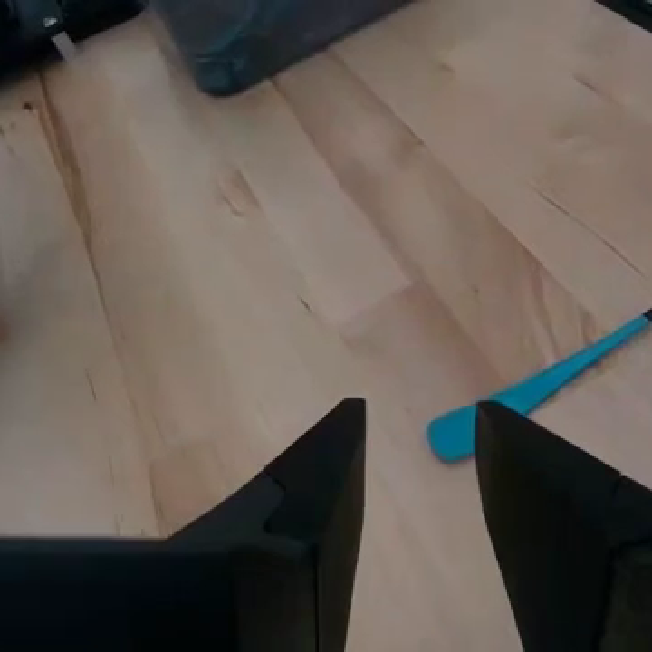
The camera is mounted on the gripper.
Query: For alignment with the blue-handled fork @ (618,335), is a left correction of the hand required?
A: Yes
B: No
Result: B
Query: Ignoring left-right and up-down, how far ahead of the fingers along the approach axis is the blue-handled fork @ (618,335)?
A: 11.6 cm
B: 44.5 cm
C: 87.2 cm
D: 22.7 cm
Result: A
